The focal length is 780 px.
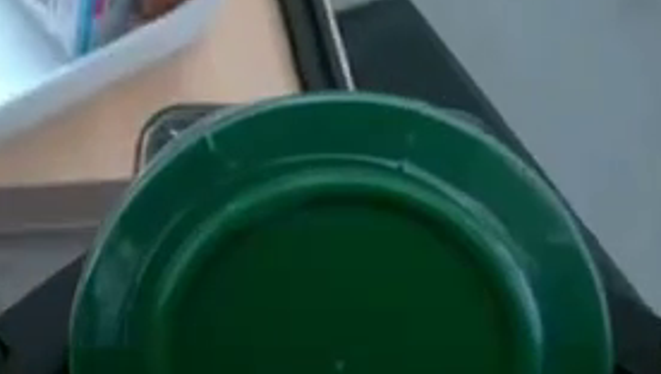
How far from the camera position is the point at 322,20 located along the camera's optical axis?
412 millimetres

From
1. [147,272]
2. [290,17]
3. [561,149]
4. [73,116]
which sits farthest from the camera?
[561,149]

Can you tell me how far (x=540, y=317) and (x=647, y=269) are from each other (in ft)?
4.806

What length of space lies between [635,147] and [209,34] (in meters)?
1.256

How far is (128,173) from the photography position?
1.236 feet

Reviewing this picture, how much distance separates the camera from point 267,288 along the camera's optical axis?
0.063 meters

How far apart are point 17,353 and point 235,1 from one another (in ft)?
1.230

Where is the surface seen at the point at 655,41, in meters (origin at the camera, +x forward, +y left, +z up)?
(1.595, -0.627, 0.287)

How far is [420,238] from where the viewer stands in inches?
2.56

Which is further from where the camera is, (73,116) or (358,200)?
(73,116)

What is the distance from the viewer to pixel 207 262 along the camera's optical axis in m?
0.062

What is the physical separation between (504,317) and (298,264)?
0.055ft

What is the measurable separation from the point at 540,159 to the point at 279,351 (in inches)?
55.92

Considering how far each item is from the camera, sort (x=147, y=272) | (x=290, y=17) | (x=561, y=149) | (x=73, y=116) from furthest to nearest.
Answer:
(x=561, y=149) > (x=290, y=17) > (x=73, y=116) > (x=147, y=272)

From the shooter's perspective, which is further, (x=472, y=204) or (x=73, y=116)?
(x=73, y=116)

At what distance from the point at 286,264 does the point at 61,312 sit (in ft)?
0.090

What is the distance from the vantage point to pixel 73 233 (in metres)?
0.360

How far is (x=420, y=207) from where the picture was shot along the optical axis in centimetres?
6.4

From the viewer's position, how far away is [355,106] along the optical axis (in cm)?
6.7

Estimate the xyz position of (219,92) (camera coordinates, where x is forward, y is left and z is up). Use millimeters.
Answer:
(403, 60, 50)

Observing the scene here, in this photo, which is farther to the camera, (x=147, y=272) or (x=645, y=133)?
(x=645, y=133)

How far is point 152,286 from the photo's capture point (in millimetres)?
62

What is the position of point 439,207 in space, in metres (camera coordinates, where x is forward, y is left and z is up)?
(0.064, -0.008, -0.002)
